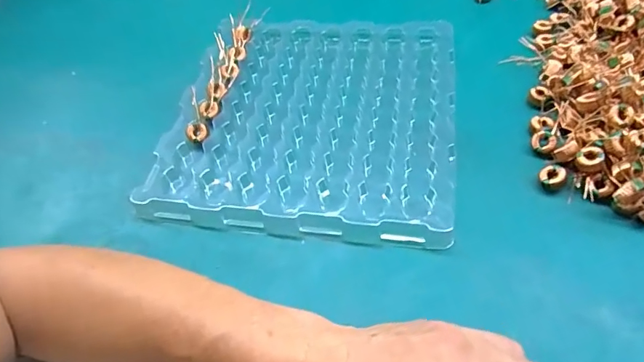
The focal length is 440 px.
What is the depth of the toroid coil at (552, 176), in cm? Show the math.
Edge pixels: (537, 176), (567, 176)
Actual span ≈ 2.6 cm
Span in pixels = 567 - 537 = 30 px
Distance from the camera = focal length × actual span / span in pixels = 440 × 2.6 / 30 = 38.1 cm
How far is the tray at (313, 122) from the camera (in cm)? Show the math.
Edge pixels: (129, 196), (454, 196)
Actual span ≈ 34.5 cm
Span in pixels = 454 - 129 = 325 px
Distance from the camera = focal length × actual span / span in pixels = 440 × 34.5 / 325 = 46.7 cm
